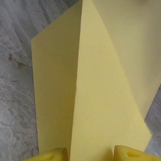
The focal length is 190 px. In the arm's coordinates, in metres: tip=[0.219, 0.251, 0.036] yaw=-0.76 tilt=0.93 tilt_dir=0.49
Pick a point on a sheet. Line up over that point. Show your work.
Sheet: at (112, 90)
Spot straight below the gripper: (91, 155)
Offset right in the picture: about 0.005 m
Offset up in the picture: about 0.030 m
Picture right, in the arm's axes = (cos(yaw), sin(yaw)) = (cos(-0.76), sin(-0.76)) = (0.725, -0.689)
Picture up, in the arm's axes = (-sin(yaw), cos(yaw)) = (0.689, 0.725)
Move = offset right * picture right + offset up * picture up = 0.005 * (0.725, -0.689) + 0.030 * (0.689, 0.725) = (0.024, 0.018) m
New position = tip + move = (0.219, 0.251) + (0.024, 0.018) = (0.243, 0.269) m
Length of the move = sqrt(0.024^2 + 0.018^2) = 0.030 m
Lined up already (within 0.02 m)? 0.030 >= 0.02, so no
